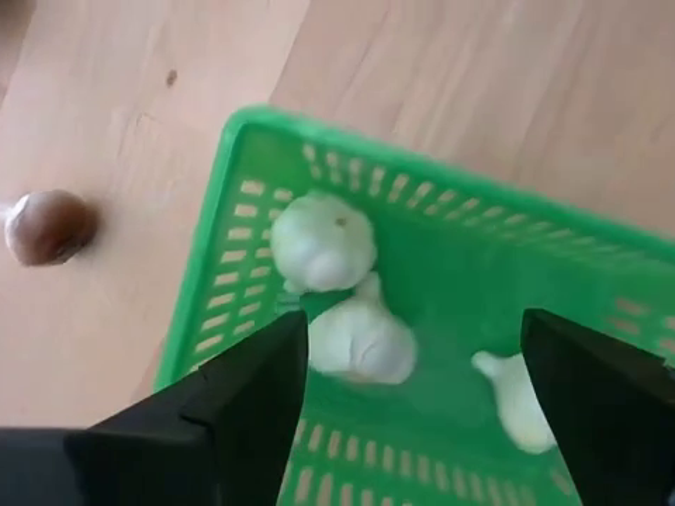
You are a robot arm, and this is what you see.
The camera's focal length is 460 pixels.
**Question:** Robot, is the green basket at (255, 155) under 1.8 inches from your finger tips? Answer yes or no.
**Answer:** No

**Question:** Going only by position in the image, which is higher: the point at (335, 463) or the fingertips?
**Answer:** The fingertips

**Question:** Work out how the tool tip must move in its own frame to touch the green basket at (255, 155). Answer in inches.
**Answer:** 1.6 inches left; 1.5 inches up; 1.2 inches forward

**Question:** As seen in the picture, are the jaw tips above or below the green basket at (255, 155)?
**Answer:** Below

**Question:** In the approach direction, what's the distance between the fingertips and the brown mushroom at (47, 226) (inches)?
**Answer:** Around 2.1 inches

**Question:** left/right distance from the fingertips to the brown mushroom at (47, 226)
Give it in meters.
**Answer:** 0.123 meters left

